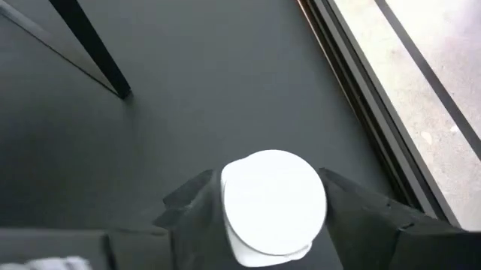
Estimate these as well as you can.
Measure the gap from the fingertips to the white bottle at 271,184.
Answer: 20 millimetres
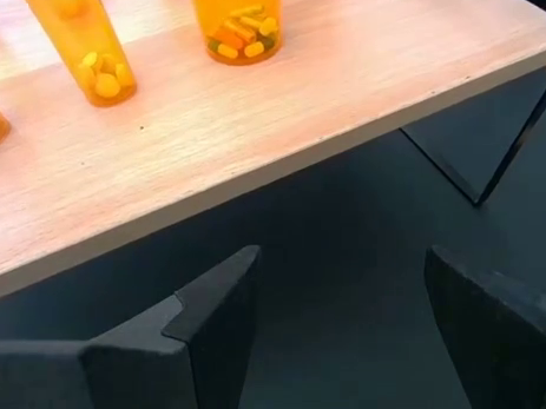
Measure the gap from the fingertips to the translucent orange plastic bottle at 64,4.
Answer: 130 millimetres
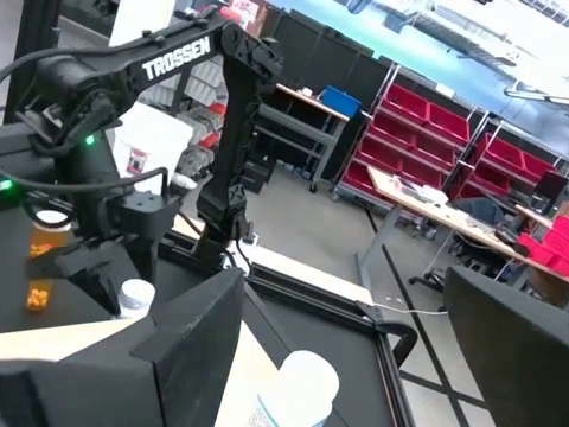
Measure the gap from the fingertips to the white bottle at 295,401.
Answer: 163 millimetres
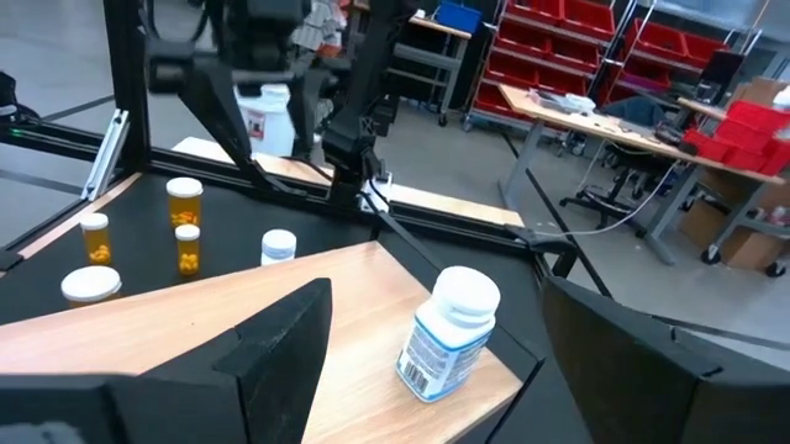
Measure the gap from the fingertips to the white bottle at 453,320.
Answer: 134 millimetres
